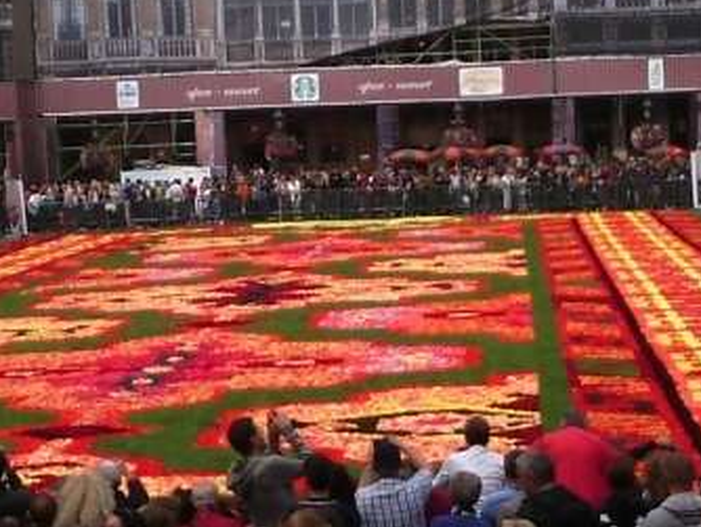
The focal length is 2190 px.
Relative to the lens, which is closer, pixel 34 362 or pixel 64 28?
pixel 34 362

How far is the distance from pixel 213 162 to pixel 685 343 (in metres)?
44.5

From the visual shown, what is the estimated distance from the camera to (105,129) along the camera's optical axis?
72458 millimetres

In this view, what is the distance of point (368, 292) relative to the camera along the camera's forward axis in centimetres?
3650

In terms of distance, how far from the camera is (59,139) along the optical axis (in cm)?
7225

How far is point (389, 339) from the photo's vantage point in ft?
97.9

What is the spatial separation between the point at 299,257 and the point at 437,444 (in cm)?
2425

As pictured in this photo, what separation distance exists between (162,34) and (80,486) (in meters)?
61.9

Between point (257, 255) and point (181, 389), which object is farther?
point (257, 255)

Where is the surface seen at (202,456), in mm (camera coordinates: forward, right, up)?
(21040, -1424, -1859)

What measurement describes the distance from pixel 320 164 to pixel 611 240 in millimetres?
29054

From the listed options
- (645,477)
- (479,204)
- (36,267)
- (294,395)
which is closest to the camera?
(645,477)

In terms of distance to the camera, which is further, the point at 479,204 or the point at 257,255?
the point at 479,204

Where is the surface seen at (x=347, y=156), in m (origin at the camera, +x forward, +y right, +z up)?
(73.74, -0.11, 3.61)

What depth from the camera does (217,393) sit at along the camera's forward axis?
25268 millimetres

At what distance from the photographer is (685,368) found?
25.0 meters

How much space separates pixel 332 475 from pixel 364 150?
6145 cm

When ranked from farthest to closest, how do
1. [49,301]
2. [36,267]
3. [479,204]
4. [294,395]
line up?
[479,204] → [36,267] → [49,301] → [294,395]

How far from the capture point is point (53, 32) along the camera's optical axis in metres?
72.6

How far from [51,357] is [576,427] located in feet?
55.0

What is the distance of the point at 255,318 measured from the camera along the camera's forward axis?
3321cm

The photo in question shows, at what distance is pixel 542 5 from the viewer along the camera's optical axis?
237 feet

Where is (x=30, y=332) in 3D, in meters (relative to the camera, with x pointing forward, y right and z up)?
(32.74, -4.82, -1.05)
